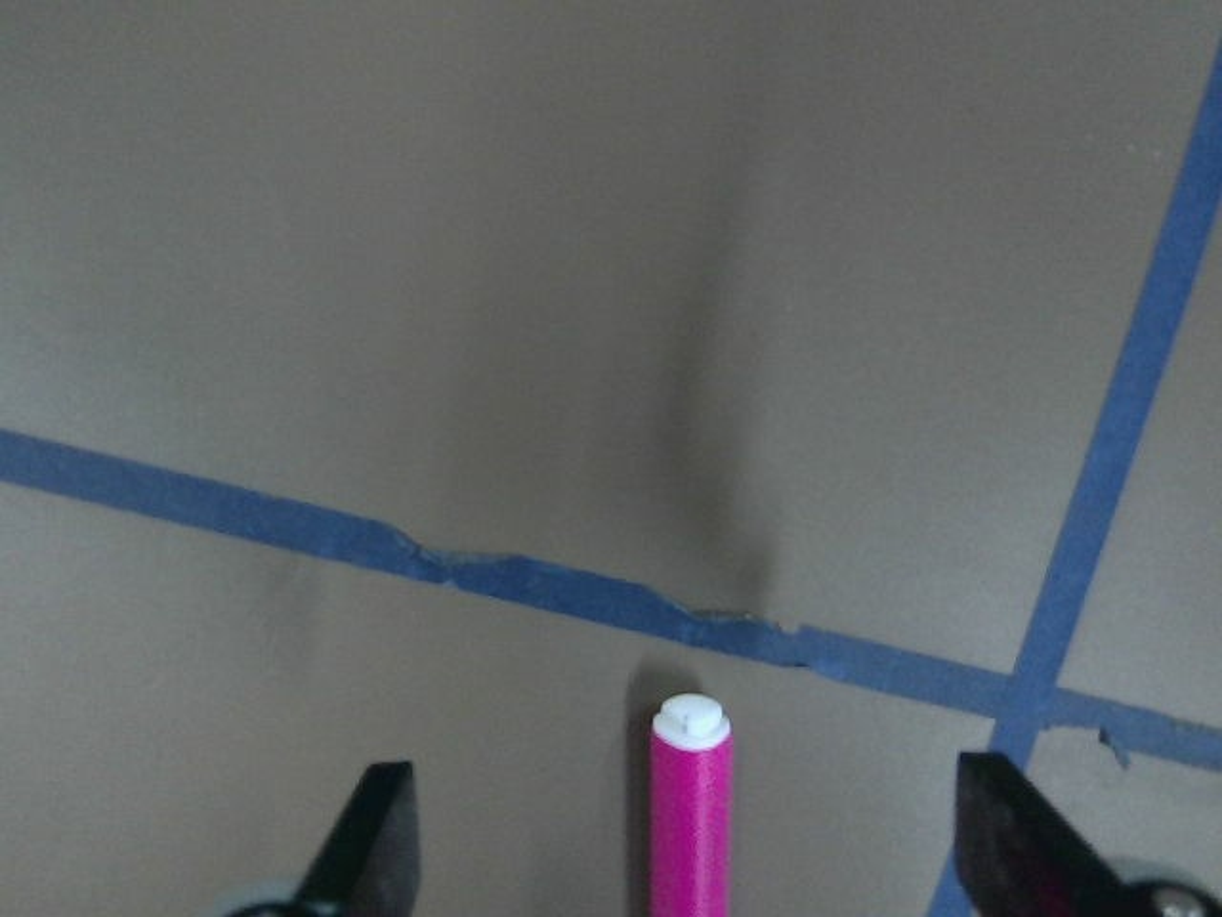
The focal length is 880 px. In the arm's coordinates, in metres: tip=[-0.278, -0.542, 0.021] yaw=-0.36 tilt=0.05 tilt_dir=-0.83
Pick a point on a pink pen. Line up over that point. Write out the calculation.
Pink pen: pixel (690, 744)
Where the gripper would land: (675, 758)
Error right in the image: about 0.002 m
Error up in the image: about 0.003 m
Image right, in the arm's axes = (cos(yaw), sin(yaw)) = (cos(-0.36), sin(-0.36)) = (0.936, -0.352)
Image up, in the arm's axes = (-sin(yaw), cos(yaw)) = (0.352, 0.936)
Move = error right * image right + error up * image up = 0.002 * (0.936, -0.352) + 0.003 * (0.352, 0.936) = (0.003, 0.002) m
Goal = tip + move = (-0.278, -0.542) + (0.003, 0.002) = (-0.275, -0.540) m
Length of the move = sqrt(0.003^2 + 0.002^2) = 0.004 m
Lined up before the move (within 0.02 m)? 0.004 < 0.02, so yes
